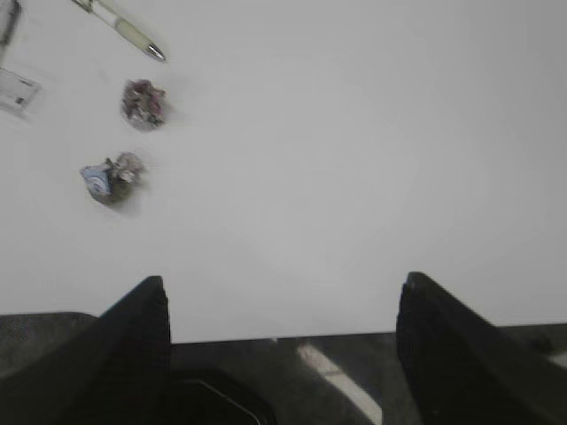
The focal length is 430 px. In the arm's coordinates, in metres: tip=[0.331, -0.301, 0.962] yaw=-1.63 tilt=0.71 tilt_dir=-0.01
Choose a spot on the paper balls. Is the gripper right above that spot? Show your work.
Paper balls: pixel (143, 102)
Spot straight below the gripper: (286, 309)
Gap right in the picture ≈ -0.102 m
Gap up in the picture ≈ 0.148 m
Picture right, in the arm's axes = (cos(yaw), sin(yaw)) = (cos(-1.63), sin(-1.63)) = (-0.059, -0.998)
Picture up, in the arm's axes = (-sin(yaw), cos(yaw)) = (0.998, -0.059)
Move = gap right × picture right + gap up × picture up = -0.102 × (-0.059, -0.998) + 0.148 × (0.998, -0.059) = (0.154, 0.093) m
New position = tip + move = (0.331, -0.301) + (0.154, 0.093) = (0.485, -0.208) m
Distance to move = √(0.154² + 0.093²) = 0.180 m
Lined up (within 0.02 m)? 0.180 ≥ 0.02, so no
